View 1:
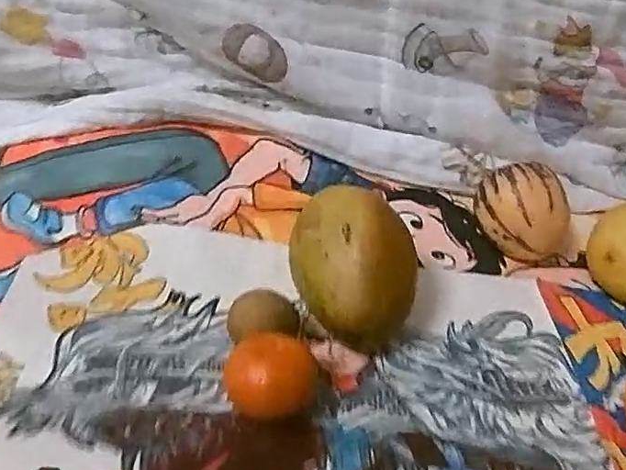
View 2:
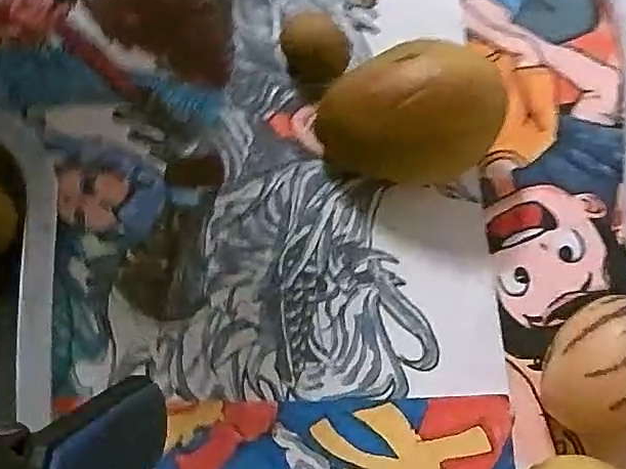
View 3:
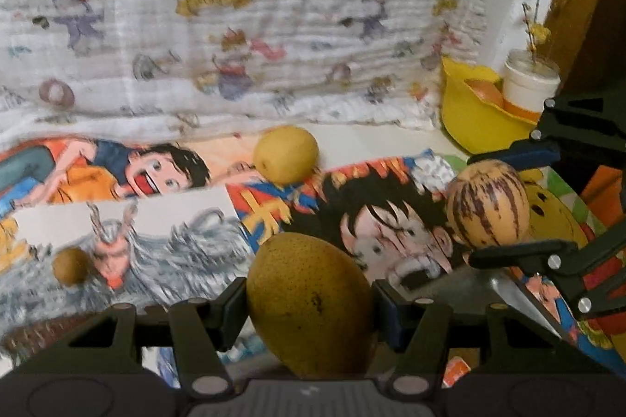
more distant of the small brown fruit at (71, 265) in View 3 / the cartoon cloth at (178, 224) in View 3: The cartoon cloth.
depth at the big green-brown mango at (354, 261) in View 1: 26.5 centimeters.
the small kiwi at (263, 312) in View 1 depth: 26.0 centimeters.
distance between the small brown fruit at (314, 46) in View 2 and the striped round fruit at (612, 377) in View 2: 16.8 centimeters.
